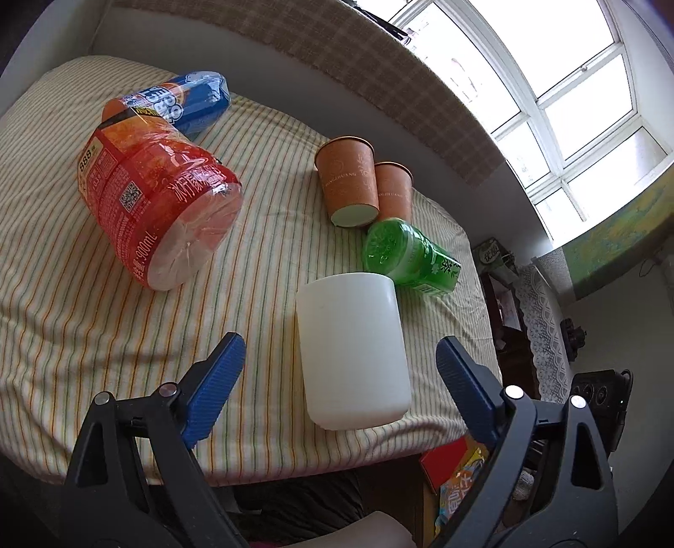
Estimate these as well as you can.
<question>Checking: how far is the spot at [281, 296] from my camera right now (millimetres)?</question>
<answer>about 201 mm</answer>
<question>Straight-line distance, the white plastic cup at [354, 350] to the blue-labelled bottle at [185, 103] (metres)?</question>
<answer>about 0.227 m</answer>
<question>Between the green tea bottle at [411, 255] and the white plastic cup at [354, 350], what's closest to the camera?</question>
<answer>the white plastic cup</answer>
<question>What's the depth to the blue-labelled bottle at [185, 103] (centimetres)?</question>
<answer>about 15.6 cm</answer>
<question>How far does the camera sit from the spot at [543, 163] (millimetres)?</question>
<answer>about 1328 mm</answer>
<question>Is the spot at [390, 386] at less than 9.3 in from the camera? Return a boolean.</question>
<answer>true</answer>
